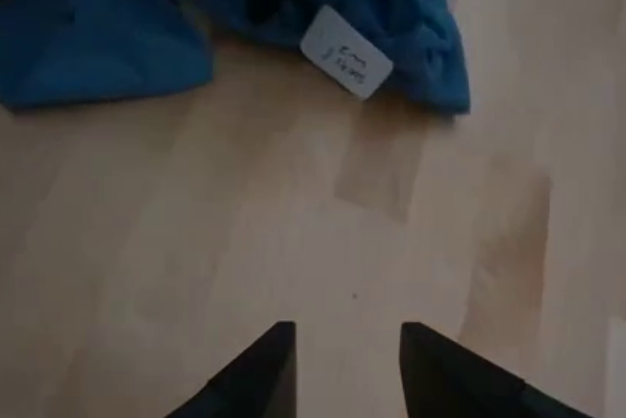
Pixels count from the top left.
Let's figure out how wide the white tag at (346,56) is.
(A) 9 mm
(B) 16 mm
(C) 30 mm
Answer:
C
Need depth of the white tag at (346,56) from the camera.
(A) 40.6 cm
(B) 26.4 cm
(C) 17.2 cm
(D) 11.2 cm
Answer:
B
